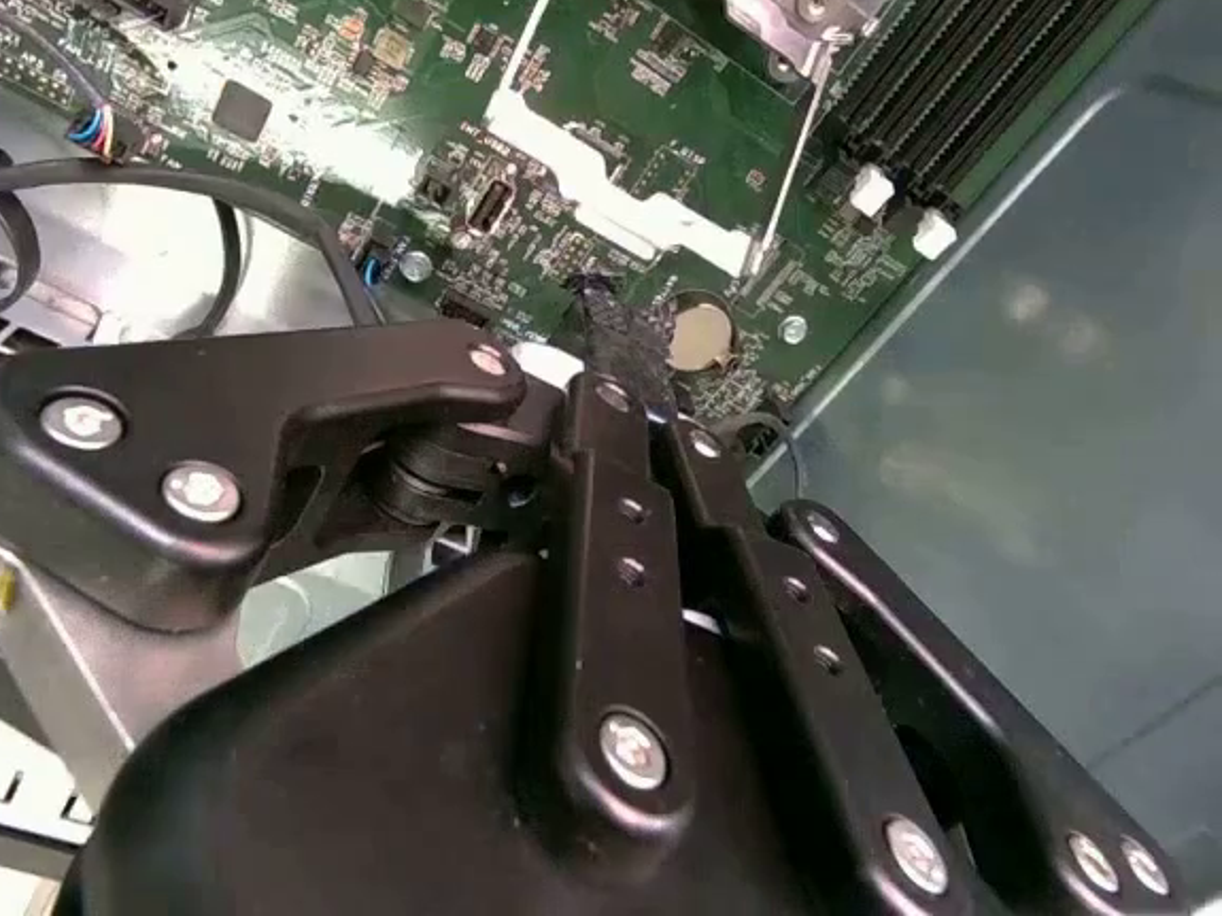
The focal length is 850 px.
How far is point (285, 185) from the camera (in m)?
0.26
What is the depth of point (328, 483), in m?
0.10
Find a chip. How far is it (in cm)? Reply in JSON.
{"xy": [241, 109], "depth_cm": 25.0}
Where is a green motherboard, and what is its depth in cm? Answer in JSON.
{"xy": [309, 45], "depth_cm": 24.2}
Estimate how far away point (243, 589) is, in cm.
7.2
